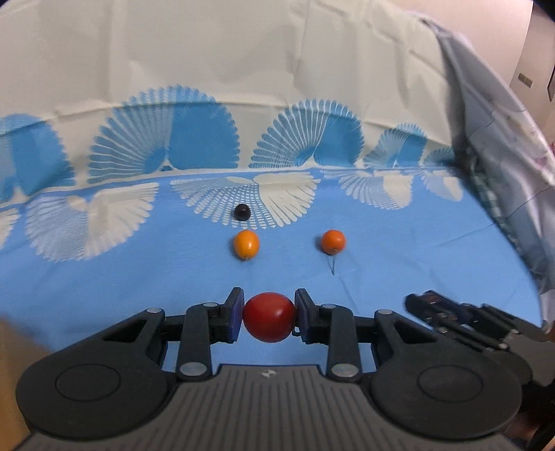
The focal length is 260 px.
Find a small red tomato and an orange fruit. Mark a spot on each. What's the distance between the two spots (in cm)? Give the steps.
Small red tomato: pixel (269, 314), depth: about 12.8 cm
Orange fruit: pixel (245, 241), depth: about 34.6 cm
Difference across the image: about 4.4 cm
Depth difference = 34.6 - 12.8 = 21.8 cm
Total distance = sqrt(difference across the image^2 + depth difference^2) = sqrt(4.4^2 + 21.8^2) = 22.2 cm
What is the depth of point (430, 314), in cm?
18.8
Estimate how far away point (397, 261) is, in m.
0.414
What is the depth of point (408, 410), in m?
0.041
